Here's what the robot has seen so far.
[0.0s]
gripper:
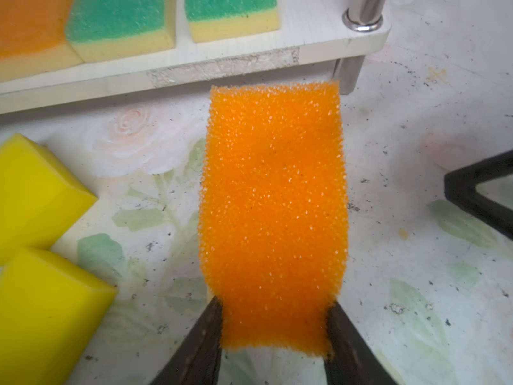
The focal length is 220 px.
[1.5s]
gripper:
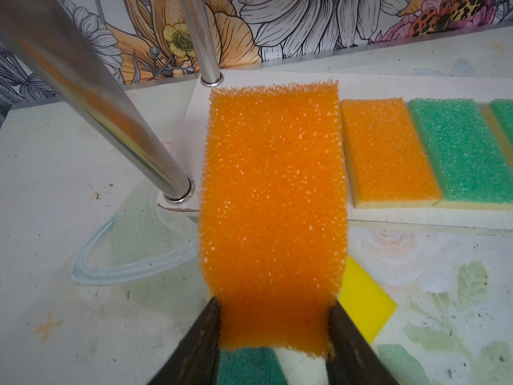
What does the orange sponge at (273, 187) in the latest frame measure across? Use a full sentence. The estimated width of the orange sponge at (273, 187) in the latest frame is 2.7 in.
